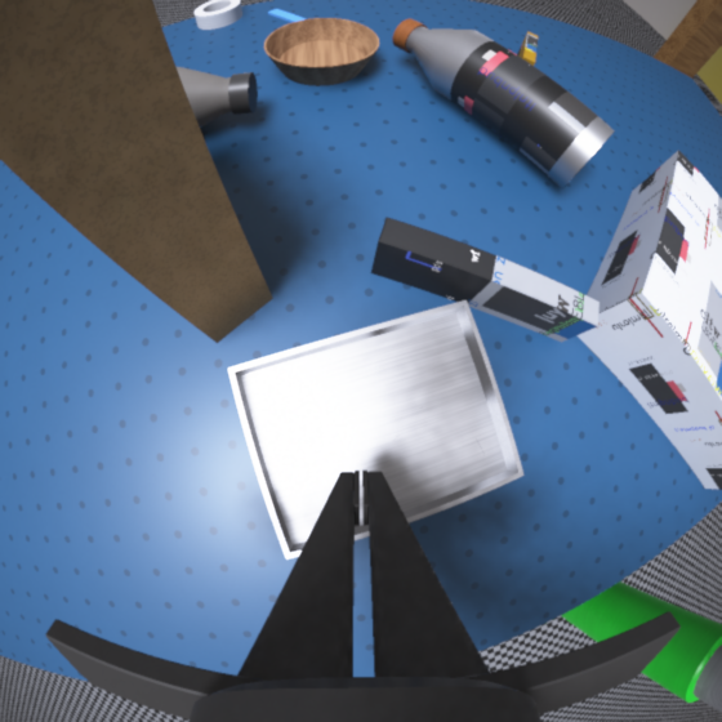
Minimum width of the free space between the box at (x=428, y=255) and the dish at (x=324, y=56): 15.0 cm
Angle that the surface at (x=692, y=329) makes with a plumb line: 90 deg
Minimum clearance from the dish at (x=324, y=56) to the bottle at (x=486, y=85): 1.1 cm
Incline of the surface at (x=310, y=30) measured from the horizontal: 67 deg
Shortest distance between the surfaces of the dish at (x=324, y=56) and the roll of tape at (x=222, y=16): 10.3 cm
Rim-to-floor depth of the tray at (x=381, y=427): 1.3 cm
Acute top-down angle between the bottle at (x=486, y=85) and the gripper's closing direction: 46 deg
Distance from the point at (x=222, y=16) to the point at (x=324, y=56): 14.8 cm
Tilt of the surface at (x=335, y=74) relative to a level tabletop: 66 deg
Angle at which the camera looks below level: 79 deg
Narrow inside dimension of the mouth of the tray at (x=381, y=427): 9.2 cm
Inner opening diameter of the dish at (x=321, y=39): 8.9 cm
